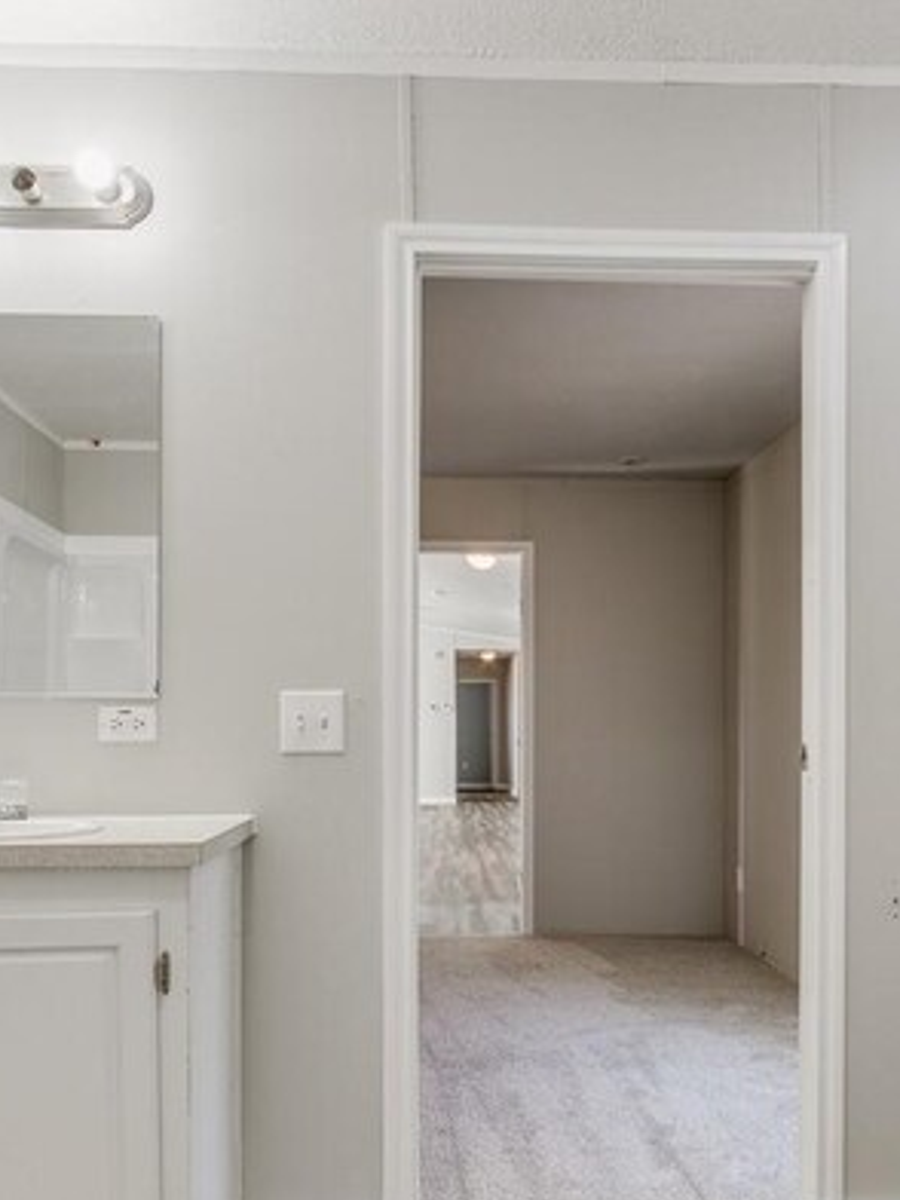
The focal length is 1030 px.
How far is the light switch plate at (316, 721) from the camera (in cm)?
205.5
